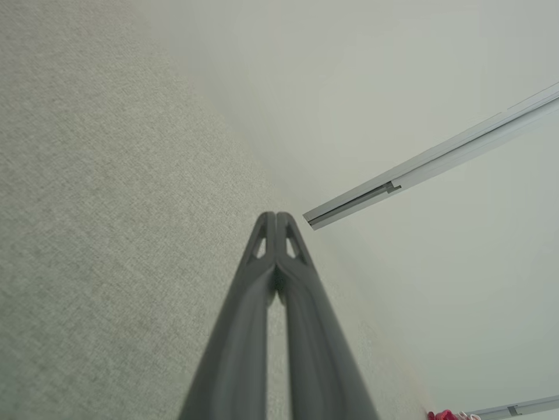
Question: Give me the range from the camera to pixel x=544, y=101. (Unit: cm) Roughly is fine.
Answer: Roughly 57 centimeters.

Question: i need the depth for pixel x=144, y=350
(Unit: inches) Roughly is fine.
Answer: Depth: 6 inches.

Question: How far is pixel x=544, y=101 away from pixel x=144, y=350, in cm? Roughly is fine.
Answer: ~82 centimeters

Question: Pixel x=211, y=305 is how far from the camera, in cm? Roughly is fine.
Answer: Roughly 21 centimeters from the viewpoint.

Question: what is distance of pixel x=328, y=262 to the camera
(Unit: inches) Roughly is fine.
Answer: Depth: 18 inches.

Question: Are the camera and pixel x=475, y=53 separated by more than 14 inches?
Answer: yes

